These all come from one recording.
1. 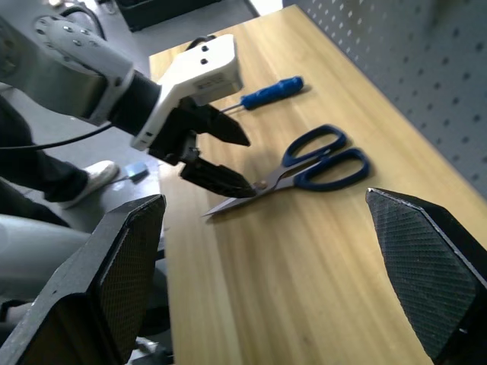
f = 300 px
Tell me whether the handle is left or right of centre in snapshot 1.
right
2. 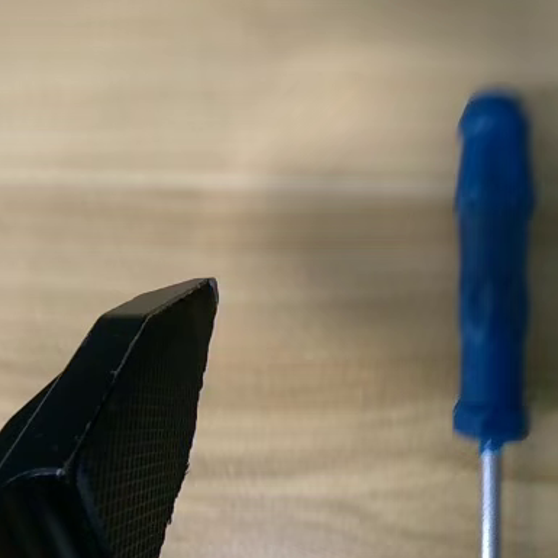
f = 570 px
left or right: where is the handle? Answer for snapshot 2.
right
